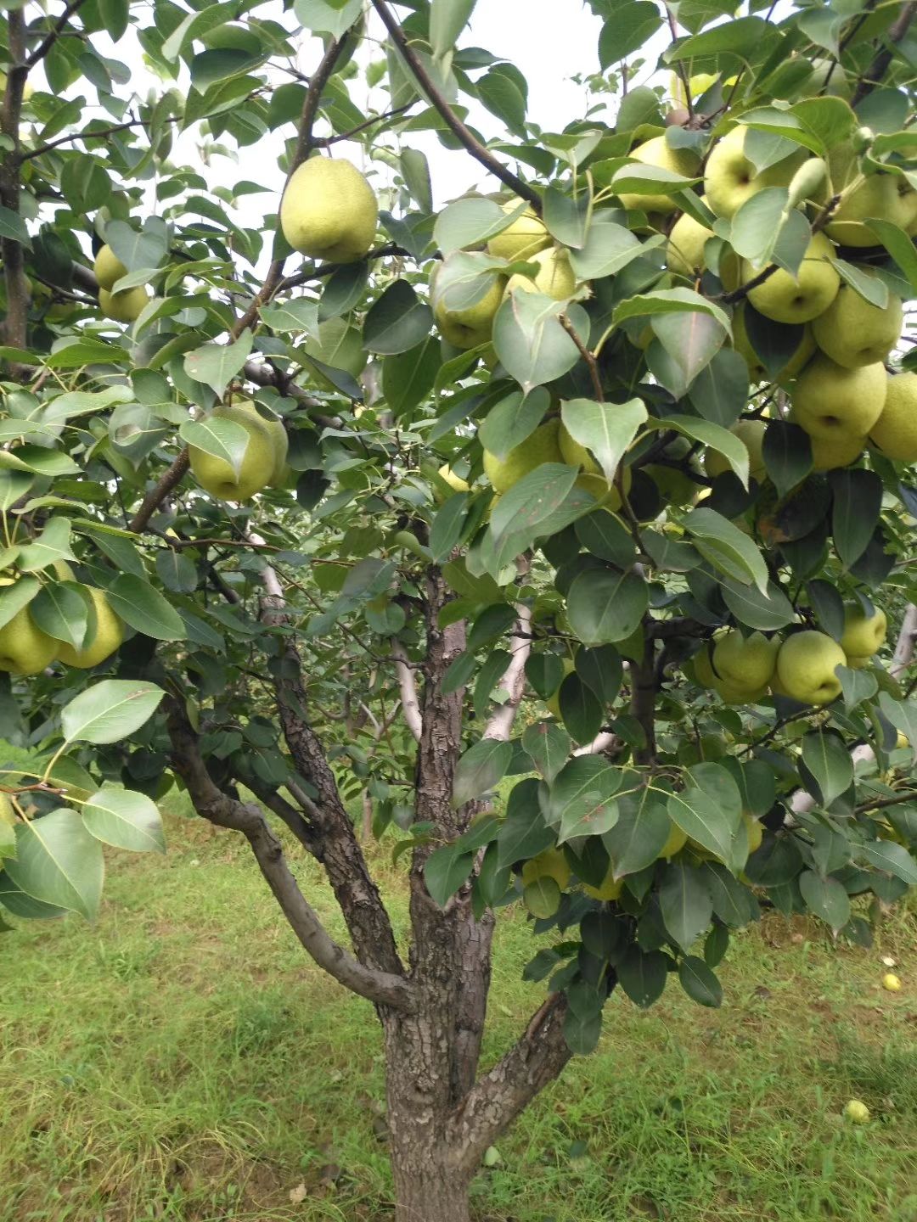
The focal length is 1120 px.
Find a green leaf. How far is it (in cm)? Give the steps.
Position in the image: (670, 305)
Opposite edges: (616, 305), (728, 314)
Apparent size = sqrt((728 - 616)^2 + (314 - 305)^2) = 112 px
Physical size ≈ 7.1 cm
Depth = focal length * physical size / apparent size = 1120 * 7.1 / 112 = 71.0 cm
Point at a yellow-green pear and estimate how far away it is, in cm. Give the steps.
Position in the image: (329, 210)
Opposite edges: (311, 158), (347, 261)
Apparent size = sqrt((347 - 311)^2 + (261 - 158)^2) = 109 px
Physical size ≈ 9.4 cm
Depth = focal length * physical size / apparent size = 1120 * 9.4 / 109 = 96.6 cm
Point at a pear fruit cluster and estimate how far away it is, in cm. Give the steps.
Position in the image: (789, 661)
Opposite edges: (696, 678), (884, 641)
Apparent size = sqrt((884 - 696)^2 + (678 - 641)^2) = 192 px
Physical size ≈ 18.5 cm
Depth = focal length * physical size / apparent size = 1120 * 18.5 / 192 = 107.9 cm
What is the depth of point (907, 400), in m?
0.85
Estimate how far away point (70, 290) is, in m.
1.52
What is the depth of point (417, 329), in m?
0.97
